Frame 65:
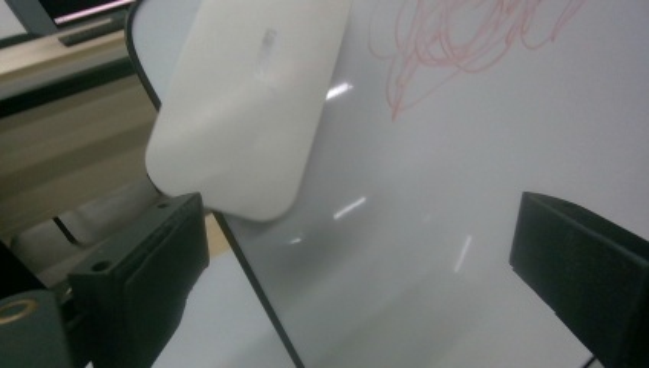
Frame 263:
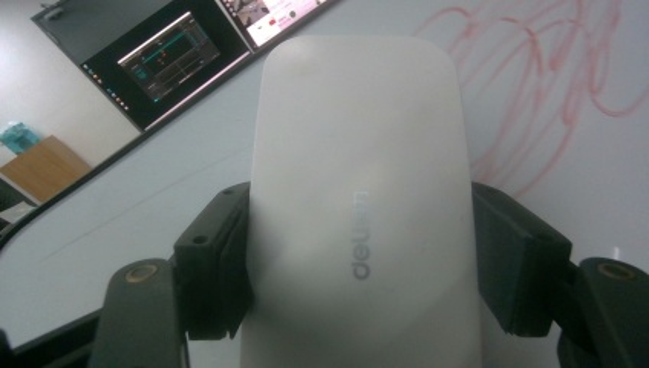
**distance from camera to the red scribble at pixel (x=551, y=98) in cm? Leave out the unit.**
12.5

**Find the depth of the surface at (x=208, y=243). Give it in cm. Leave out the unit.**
6.8

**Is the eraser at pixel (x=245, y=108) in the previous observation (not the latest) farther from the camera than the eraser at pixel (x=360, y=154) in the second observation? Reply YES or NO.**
YES

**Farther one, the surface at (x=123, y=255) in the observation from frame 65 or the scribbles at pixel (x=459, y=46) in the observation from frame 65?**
scribbles at pixel (x=459, y=46) in the observation from frame 65

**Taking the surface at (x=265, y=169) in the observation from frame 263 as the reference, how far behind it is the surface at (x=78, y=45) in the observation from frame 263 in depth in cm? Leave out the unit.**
340.4

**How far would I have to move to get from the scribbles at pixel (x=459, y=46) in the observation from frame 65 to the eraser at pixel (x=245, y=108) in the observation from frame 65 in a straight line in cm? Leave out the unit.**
14.5

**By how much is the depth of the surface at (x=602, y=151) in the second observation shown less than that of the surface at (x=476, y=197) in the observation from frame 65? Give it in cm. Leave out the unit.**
7.1

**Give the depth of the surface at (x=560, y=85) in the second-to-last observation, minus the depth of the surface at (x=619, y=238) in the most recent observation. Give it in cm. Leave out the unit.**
11.3

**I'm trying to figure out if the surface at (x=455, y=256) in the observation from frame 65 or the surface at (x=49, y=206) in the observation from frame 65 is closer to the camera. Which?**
surface at (x=455, y=256) in the observation from frame 65

